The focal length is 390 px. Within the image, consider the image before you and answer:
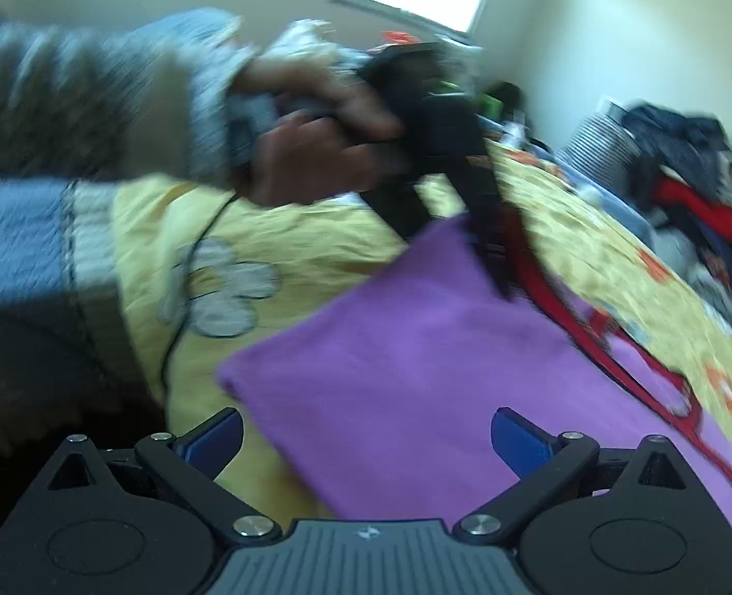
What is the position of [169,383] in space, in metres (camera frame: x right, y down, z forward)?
(-0.104, 0.044, 0.182)

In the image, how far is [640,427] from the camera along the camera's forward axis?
234 millimetres

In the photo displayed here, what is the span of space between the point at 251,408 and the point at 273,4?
2322 mm

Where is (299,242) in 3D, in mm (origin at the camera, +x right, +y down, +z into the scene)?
(-53, -45, 306)

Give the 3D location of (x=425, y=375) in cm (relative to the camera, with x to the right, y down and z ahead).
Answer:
(3.3, 4.3, 21.4)

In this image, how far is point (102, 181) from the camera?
203mm

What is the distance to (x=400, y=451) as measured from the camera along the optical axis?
6.68 inches

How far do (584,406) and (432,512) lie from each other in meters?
0.156

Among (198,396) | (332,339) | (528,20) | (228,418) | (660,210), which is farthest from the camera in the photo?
(528,20)

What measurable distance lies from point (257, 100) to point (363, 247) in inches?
6.46

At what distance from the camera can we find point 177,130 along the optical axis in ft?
0.621

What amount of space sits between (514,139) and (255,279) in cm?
94.6

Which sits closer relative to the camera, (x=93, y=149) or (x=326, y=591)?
(x=326, y=591)

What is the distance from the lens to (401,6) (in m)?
2.010

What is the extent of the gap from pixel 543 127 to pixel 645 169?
1.285 m

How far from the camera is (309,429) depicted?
0.166 m

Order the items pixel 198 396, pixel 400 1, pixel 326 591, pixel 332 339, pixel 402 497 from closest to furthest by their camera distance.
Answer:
1. pixel 326 591
2. pixel 402 497
3. pixel 198 396
4. pixel 332 339
5. pixel 400 1

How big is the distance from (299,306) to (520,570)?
219 mm

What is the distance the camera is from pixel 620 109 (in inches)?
78.44

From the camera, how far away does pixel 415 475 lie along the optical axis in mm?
161

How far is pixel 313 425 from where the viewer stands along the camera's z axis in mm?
168

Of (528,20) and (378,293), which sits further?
(528,20)

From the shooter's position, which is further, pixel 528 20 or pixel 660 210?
pixel 528 20
